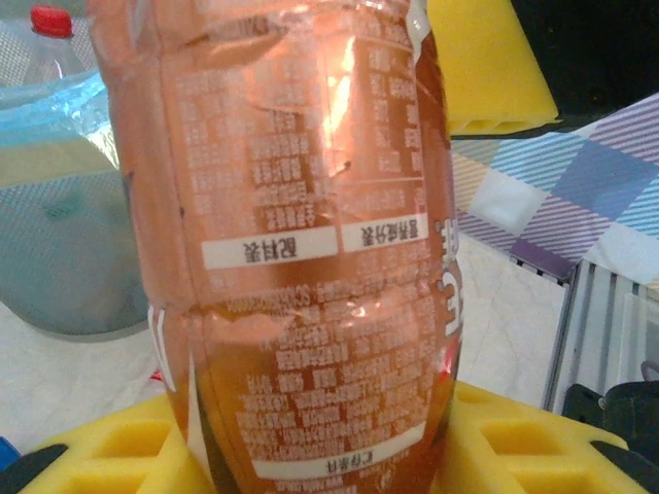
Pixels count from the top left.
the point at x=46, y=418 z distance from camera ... 36.3 cm
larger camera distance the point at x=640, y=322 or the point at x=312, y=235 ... the point at x=640, y=322
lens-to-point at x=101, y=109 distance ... 21.8 cm
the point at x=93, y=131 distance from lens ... 21.9 cm
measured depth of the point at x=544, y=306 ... 51.8 cm
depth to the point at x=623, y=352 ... 48.4 cm
